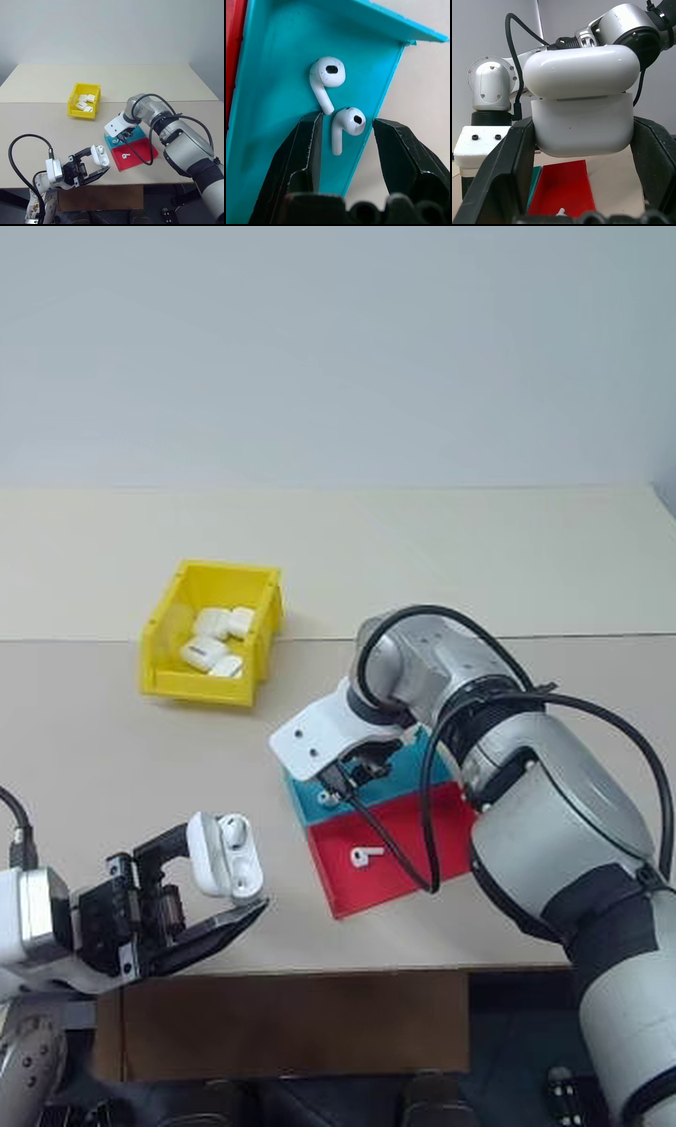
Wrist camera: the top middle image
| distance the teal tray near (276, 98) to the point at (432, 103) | 10 cm |
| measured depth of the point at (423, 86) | 12 cm |
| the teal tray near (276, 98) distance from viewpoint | 9 cm |
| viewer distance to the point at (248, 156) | 9 cm |
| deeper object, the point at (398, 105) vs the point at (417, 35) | the point at (398, 105) |
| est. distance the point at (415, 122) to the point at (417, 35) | 6 cm |
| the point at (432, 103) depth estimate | 12 cm |
